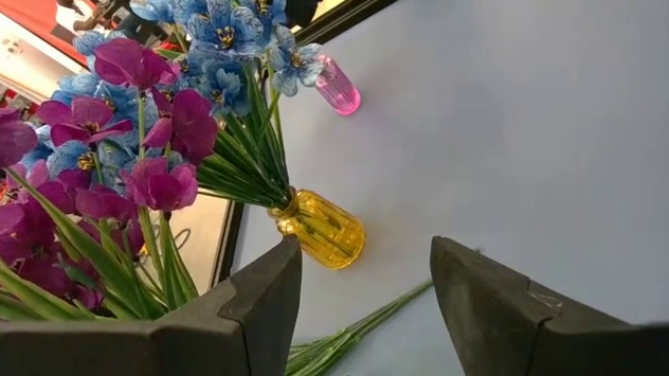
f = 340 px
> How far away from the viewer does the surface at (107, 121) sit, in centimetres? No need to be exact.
15 cm
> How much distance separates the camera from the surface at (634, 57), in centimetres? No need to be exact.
31 cm
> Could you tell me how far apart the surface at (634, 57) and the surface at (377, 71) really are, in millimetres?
303 mm
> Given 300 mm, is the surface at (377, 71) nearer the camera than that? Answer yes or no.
no
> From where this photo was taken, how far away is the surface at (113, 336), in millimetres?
34 mm
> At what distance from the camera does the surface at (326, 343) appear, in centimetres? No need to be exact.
34 cm
